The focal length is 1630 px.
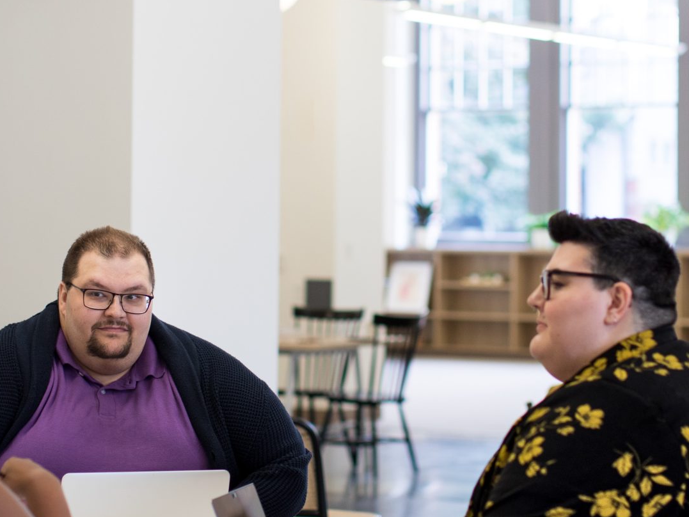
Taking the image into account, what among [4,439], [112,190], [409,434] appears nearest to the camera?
[4,439]

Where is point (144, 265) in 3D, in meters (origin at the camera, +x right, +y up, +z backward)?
(-0.43, -0.02, -3.48)

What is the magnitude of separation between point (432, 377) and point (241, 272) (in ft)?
31.9

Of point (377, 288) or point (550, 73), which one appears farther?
point (550, 73)

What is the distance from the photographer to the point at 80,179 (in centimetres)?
574

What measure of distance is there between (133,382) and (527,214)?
15466 mm

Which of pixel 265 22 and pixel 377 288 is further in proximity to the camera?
pixel 377 288

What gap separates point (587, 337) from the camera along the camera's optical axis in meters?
2.84

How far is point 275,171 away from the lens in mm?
6223

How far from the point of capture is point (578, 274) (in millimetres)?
2843

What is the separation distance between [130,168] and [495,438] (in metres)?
6.14

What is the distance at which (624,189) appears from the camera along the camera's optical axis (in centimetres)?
1842

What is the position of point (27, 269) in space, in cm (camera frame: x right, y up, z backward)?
(-114, -4, -588)

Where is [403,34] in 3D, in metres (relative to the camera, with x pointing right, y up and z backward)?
(0.70, 2.65, -19.12)

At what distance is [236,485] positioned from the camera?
3.49 meters

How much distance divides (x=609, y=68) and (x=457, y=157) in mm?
2091

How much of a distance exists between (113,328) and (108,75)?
2.42 meters

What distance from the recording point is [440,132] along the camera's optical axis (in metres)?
19.4

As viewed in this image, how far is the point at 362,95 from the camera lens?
1243 cm

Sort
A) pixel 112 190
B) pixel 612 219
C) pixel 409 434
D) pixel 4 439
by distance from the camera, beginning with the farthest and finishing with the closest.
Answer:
1. pixel 409 434
2. pixel 112 190
3. pixel 4 439
4. pixel 612 219

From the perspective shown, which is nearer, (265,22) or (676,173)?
(265,22)

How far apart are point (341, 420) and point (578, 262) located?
8.62m

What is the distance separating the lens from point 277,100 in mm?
6263
